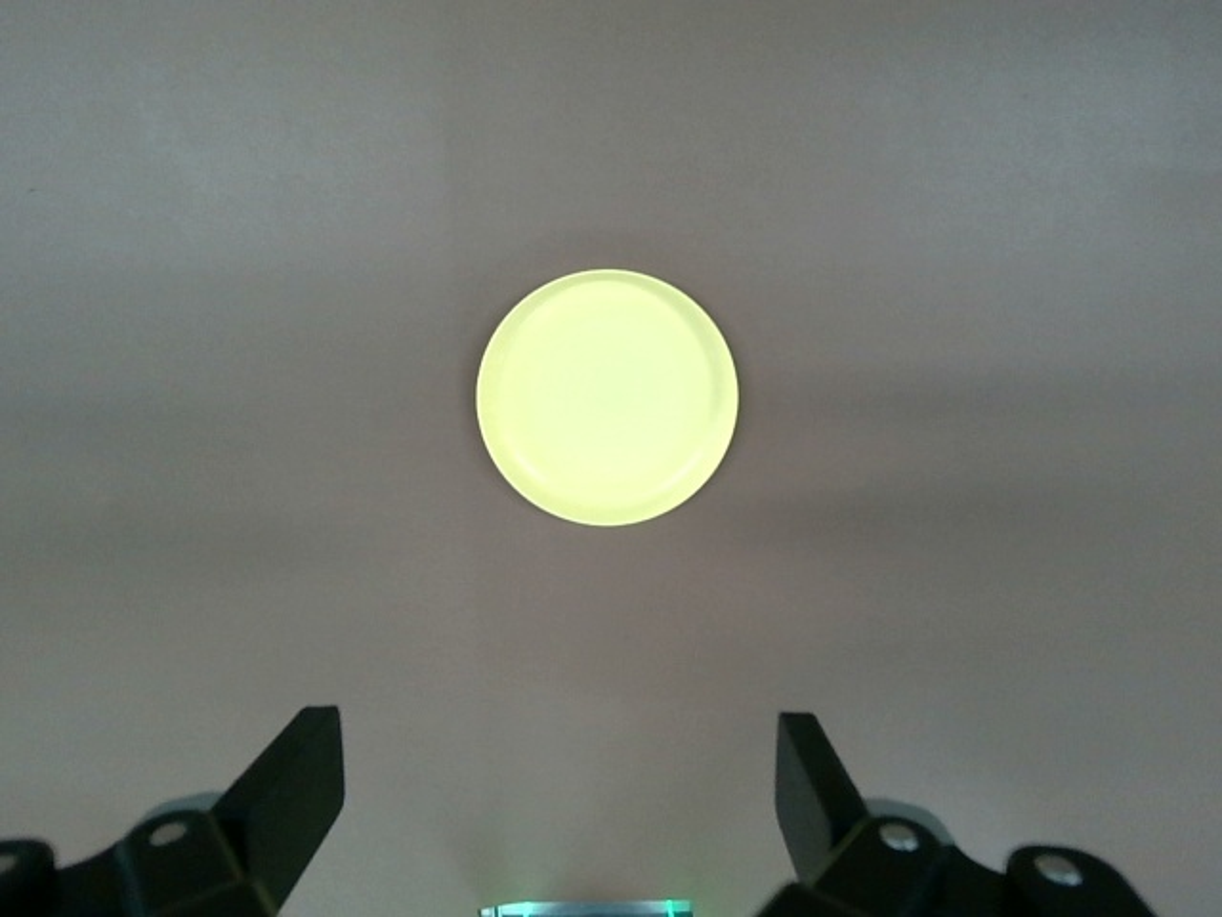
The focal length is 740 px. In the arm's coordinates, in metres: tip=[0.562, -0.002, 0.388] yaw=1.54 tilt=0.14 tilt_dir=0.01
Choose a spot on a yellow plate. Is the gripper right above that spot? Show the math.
Yellow plate: pixel (608, 383)
Going straight down, the gripper lands at: (591, 406)
Error right in the picture ≈ 0.011 m
Error up in the picture ≈ 0.017 m
Picture right, in the arm's axes = (cos(yaw), sin(yaw)) = (cos(1.54), sin(1.54)) = (0.031, 1.000)
Picture up, in the arm's axes = (-sin(yaw), cos(yaw)) = (-1.000, 0.031)
Move = error right × picture right + error up × picture up = 0.011 × (0.031, 1.000) + 0.017 × (-1.000, 0.031) = (-0.017, 0.012) m
Goal = tip + move = (0.562, -0.002) + (-0.017, 0.012) = (0.545, 0.010) m
Distance to move = √((-0.017)² + 0.012²) = 0.021 m
Lined up (within 0.02 m)? 0.021 ≥ 0.02, so no
